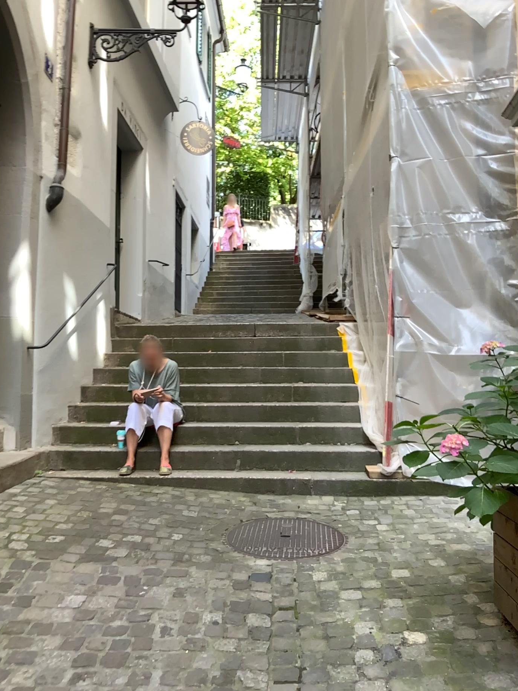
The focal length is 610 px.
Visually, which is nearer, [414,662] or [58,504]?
[414,662]

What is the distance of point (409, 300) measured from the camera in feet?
14.9

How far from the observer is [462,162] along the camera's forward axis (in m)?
4.55

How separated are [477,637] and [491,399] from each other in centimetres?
93

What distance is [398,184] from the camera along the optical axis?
4690mm

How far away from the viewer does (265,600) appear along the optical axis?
2649mm

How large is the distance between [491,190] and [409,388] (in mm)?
1567

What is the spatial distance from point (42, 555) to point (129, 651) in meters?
1.00

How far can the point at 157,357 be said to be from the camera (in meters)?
4.76

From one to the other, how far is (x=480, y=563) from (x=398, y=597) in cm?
56

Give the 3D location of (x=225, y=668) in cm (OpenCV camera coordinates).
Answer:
(-12, 115, 215)

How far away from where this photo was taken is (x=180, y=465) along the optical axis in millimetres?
4862

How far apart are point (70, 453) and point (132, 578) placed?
2.34 m

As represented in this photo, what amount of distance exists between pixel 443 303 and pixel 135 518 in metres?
2.63

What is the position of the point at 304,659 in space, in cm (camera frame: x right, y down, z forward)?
(17, 114, 219)

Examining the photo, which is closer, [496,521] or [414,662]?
[414,662]

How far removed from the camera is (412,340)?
450 cm

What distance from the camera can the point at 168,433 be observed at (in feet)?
15.8

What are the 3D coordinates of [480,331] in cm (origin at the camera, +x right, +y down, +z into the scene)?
(160, -10, 437)

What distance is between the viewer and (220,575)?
291 centimetres

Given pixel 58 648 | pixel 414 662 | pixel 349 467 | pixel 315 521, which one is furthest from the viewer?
pixel 349 467

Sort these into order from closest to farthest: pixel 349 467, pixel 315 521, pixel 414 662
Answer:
pixel 414 662 → pixel 315 521 → pixel 349 467
